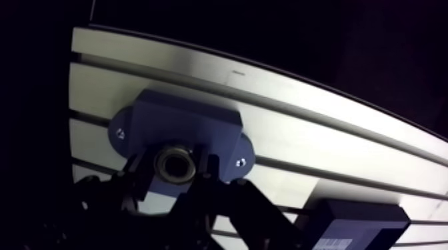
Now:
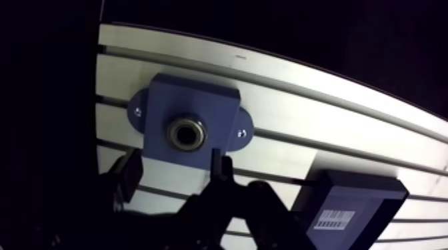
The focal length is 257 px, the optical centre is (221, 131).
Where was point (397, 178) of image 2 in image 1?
[399, 205]
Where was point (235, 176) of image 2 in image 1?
hidden
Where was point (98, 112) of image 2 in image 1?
[72, 128]
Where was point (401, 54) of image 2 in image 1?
[414, 76]
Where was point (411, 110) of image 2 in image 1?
[419, 136]
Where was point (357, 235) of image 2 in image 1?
out of view
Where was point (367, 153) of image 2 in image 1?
[370, 180]
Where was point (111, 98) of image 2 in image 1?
[88, 115]
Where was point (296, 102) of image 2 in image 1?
[300, 127]
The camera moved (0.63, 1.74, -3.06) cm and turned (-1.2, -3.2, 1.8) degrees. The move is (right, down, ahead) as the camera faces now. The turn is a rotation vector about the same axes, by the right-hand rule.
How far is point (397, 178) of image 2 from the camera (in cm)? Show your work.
Same point in image 1: (399, 205)
Lens distortion: too large to triangulate
Depth by eye ≈ 27.5 cm
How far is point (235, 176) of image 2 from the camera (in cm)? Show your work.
Same point in image 1: hidden, so can't triangulate
Depth by eye ≈ 26.9 cm
